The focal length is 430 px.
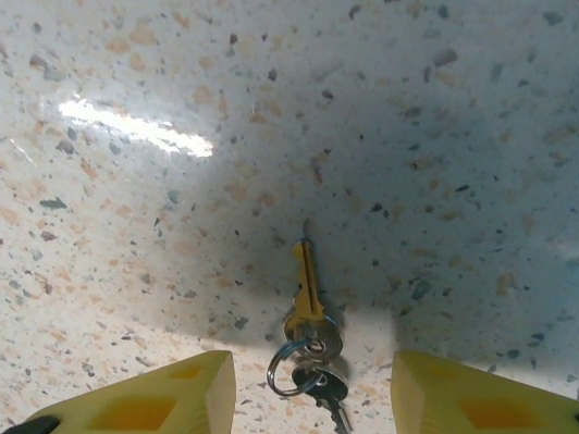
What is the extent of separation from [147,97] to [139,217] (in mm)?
26

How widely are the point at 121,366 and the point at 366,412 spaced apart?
6.5 centimetres

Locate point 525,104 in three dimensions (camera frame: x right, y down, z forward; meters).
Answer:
(0.038, -0.018, 0.067)

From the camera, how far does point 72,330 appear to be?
110mm

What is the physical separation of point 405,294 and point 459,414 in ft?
0.093

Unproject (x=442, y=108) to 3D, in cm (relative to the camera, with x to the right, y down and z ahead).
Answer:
(2.5, -1.8, 6.9)

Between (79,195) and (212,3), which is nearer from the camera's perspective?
(212,3)

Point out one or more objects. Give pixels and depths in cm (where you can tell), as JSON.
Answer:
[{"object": "ring", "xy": [281, 372]}, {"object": "table", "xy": [446, 89], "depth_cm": 6.8}]

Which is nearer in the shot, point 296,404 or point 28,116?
point 28,116

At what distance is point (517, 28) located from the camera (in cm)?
6.2

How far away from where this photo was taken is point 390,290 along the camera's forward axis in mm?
89

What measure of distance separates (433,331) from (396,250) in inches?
0.90

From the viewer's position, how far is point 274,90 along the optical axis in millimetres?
72

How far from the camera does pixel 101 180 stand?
0.087 m

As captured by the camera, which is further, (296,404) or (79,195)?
(296,404)

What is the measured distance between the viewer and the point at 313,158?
0.253 feet

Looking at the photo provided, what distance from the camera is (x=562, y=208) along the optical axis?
0.074 metres

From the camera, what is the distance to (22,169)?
88 millimetres
